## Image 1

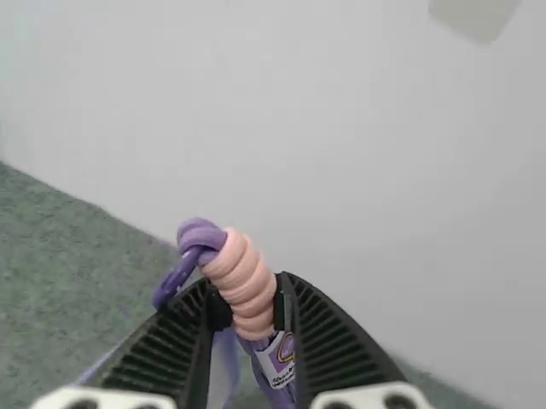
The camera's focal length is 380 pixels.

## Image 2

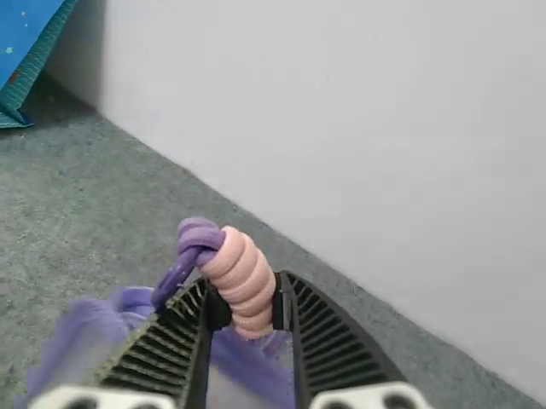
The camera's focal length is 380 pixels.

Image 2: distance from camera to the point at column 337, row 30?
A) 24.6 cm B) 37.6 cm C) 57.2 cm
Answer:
B
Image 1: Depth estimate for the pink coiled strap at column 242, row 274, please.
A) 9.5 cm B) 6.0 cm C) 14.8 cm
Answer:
A
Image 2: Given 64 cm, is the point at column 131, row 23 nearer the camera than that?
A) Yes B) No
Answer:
A
